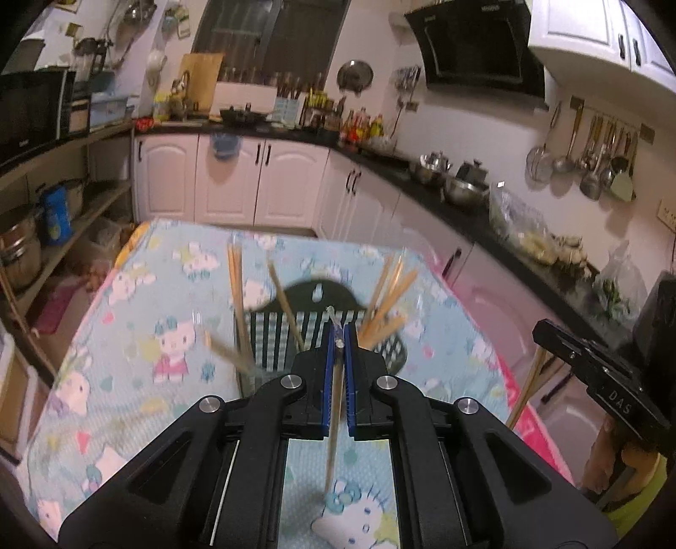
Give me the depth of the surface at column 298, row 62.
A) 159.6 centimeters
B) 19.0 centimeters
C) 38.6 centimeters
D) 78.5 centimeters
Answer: A
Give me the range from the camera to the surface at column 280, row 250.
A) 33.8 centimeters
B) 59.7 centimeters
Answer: B
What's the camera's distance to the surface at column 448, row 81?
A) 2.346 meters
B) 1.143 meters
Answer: B
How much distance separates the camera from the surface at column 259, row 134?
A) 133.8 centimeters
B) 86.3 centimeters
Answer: A
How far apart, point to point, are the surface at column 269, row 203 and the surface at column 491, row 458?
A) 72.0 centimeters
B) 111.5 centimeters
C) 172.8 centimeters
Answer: C
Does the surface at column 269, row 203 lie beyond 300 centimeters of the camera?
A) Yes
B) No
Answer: B
